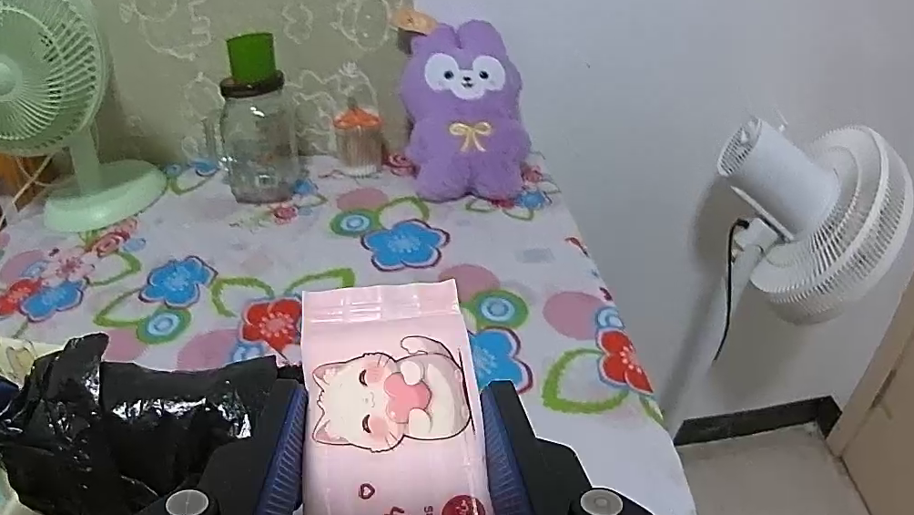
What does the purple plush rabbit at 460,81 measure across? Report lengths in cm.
Something like 12.1 cm.
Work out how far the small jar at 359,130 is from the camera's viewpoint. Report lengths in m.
I'd estimate 0.628 m.
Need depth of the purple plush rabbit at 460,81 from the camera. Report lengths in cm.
Estimated at 59.2 cm.
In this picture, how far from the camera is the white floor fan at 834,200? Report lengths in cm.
53.7 cm or so.
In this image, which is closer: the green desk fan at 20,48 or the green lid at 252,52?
The green desk fan is the nearer one.
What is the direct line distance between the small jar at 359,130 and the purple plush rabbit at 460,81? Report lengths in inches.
About 5.0 in apart.
